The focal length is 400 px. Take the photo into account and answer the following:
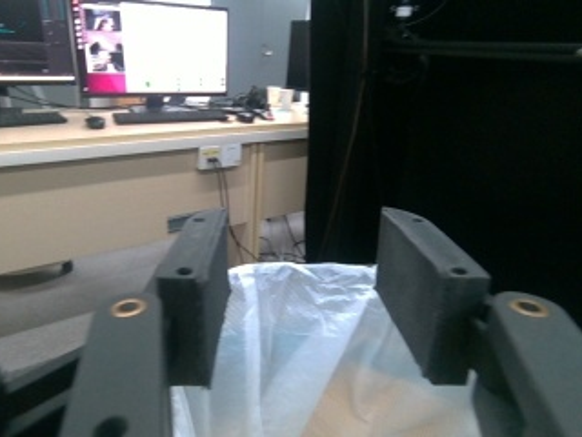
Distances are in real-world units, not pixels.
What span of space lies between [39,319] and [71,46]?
1063 mm

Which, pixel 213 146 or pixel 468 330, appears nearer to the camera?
pixel 468 330

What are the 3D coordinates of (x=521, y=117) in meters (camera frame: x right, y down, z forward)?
(0.606, -0.268, 1.082)

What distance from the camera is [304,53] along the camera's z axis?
2016 mm

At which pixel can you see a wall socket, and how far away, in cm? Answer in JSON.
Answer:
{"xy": [219, 155], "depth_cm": 147.4}

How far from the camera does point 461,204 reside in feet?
4.227

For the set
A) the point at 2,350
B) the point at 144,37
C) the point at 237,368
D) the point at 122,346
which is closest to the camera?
the point at 122,346

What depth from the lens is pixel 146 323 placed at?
0.213 feet

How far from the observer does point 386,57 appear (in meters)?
1.330

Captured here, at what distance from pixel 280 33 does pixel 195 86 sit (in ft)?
10.178

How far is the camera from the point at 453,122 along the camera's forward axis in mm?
1264

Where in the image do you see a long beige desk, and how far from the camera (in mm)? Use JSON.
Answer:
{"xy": [15, 181], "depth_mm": 1133}

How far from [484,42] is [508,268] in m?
0.628

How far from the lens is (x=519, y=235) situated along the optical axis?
113.4 centimetres

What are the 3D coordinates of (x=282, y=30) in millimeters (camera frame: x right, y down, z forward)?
(-98, -2111, 4414)

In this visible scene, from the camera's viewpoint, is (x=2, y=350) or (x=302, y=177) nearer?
(x=2, y=350)

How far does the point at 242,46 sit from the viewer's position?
4.224 meters

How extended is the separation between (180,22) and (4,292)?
1379 mm

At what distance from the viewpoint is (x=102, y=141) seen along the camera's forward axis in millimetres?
1237
